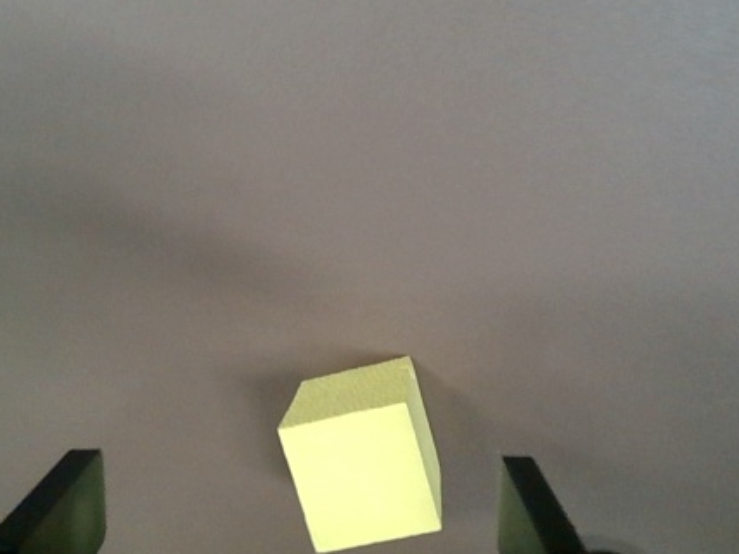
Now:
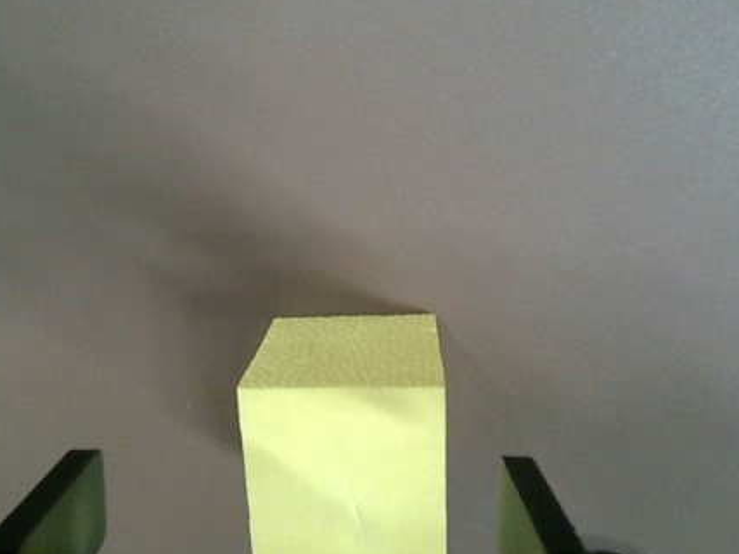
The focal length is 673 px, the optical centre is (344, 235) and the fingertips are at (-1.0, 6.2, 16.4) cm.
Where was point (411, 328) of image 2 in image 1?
[392, 368]
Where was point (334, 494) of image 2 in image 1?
[356, 489]
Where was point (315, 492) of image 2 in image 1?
[344, 490]
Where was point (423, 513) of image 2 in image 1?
[417, 490]
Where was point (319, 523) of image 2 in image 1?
[351, 511]
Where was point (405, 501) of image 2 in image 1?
[405, 486]
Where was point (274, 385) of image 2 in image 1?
[300, 422]
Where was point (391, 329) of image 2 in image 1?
[378, 371]
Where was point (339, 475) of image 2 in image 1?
[356, 475]
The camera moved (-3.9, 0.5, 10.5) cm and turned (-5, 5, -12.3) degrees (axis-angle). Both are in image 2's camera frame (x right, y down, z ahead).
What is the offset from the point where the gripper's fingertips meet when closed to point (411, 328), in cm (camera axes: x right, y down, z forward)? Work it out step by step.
In image 1: (392, 368)
Lens distortion: small
Without the rotation = (392, 368) rotated by (5, -5, 12.3) degrees = (311, 309)
Shift in x = 311 - 411 = -100 px
Pixels from centre = 311 - 344 = -33 px
Depth = (focal length * move right - pixels from centre * move ahead) / shift = (673 * (-3.9) - (-33) * 10.5) / (-100) = (-2624.7 - (-346.5)) / (-100) = -2278.2 / (-100) = 22.8 cm
Right of the camera = (x - centre x) * depth / focal length = (411 - 344) * 22.8 / 673 = 2.3 cm
Down from the camera = (y - centre y) * depth / focal length = (328 - 235) * 22.8 / 673 = 3.2 cm
Offset = (right, down, depth) - fingertips = (2.3, 3.2, 22.8) - (-1.0, 6.2, 16.4) = (3.3, -3.0, 6.4) cm
Would closing now pinch that exact spot? no
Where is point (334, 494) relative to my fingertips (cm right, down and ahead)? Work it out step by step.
In image 1: (356, 489)
Lens distortion: small
Without the rotation = (356, 489) rotated by (5, -5, 12.3) degrees = (251, 416)
Shift in x = 251 - 334 = -83 px
Pixels from centre = 251 - 344 = -93 px
Depth = (focal length * move right - pixels from centre * move ahead) / shift = (673 * (-3.9) - (-93) * 10.5) / (-83) = (-2624.7 - (-976.5)) / (-83) = -1648.2 / (-83) = 19.9 cm
Right of the camera = (x - centre x) * depth / focal length = (334 - 344) * 19.9 / 673 = -0.3 cm
Down from the camera = (y - centre y) * depth / focal length = (494 - 235) * 19.9 / 673 = 7.7 cm
Offset = (right, down, depth) - fingertips = (-0.3, 7.7, 19.9) - (-1.0, 6.2, 16.4) = (0.7, 1.5, 3.5) cm
Would closing now pinch that exact spot? no
